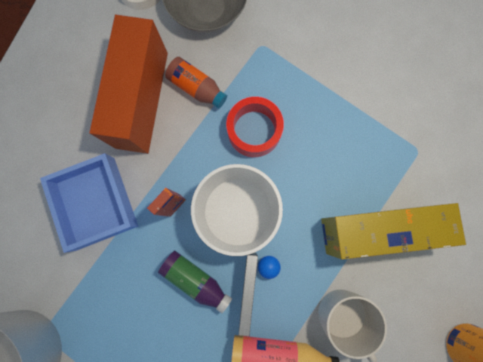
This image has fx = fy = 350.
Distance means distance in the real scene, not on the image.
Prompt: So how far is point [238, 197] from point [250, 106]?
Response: 0.167 m

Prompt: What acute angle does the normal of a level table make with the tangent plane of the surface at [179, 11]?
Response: 50 degrees

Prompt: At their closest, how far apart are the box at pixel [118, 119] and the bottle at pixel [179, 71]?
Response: 0.012 m

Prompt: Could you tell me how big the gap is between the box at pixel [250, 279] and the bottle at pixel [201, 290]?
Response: 0.017 m

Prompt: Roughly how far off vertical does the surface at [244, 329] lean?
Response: 90 degrees

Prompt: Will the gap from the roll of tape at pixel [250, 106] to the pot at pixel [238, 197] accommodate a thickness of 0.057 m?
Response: No

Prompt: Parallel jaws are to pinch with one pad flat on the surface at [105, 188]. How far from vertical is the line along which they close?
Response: 0 degrees

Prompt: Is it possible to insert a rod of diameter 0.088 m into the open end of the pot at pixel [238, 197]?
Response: Yes

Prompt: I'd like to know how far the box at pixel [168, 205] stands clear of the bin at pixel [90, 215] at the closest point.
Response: 0.054 m

